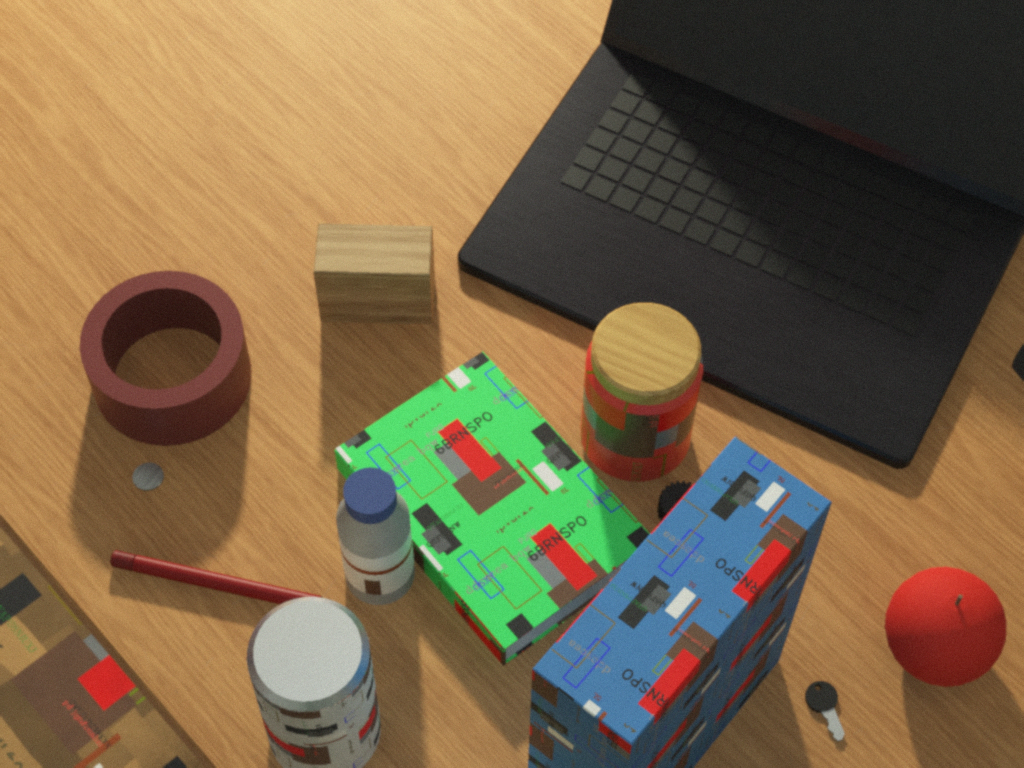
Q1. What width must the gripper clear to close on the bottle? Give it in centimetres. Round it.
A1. 4 cm

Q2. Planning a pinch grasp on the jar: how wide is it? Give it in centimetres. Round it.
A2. 7 cm

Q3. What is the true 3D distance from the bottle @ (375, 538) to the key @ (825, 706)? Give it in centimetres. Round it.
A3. 29 cm

